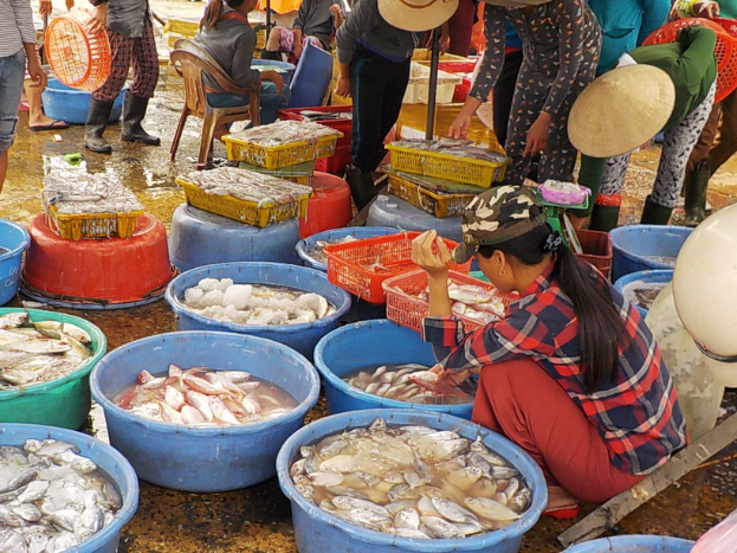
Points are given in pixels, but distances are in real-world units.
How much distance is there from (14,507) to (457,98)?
7.77 meters

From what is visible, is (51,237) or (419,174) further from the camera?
(419,174)

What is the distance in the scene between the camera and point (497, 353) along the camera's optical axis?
122 inches

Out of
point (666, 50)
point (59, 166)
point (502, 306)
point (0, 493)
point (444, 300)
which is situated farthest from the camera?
point (59, 166)

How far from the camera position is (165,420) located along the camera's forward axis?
3.31 m

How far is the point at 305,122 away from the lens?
20.7ft

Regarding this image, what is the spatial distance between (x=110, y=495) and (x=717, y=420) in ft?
9.01

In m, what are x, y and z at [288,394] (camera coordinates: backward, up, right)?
(-3.79, -0.51, -0.35)

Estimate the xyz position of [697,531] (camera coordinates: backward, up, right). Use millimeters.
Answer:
(-3495, -983, 1264)

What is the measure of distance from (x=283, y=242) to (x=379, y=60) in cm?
174

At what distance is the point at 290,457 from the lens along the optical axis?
306 cm

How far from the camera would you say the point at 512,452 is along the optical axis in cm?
318

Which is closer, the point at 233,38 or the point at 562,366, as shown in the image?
the point at 562,366

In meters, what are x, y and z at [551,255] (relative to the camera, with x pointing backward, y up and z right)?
(-2.99, 0.07, 0.61)

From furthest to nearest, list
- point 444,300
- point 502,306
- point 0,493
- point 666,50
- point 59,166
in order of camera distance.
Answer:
point 59,166 → point 666,50 → point 502,306 → point 444,300 → point 0,493

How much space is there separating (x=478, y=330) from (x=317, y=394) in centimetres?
70

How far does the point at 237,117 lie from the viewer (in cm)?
744

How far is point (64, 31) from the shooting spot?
681cm

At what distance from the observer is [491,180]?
5.33m

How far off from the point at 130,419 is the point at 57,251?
1.86 meters

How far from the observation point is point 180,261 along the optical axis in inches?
209

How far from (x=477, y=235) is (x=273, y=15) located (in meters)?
12.1

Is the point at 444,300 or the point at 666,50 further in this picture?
the point at 666,50
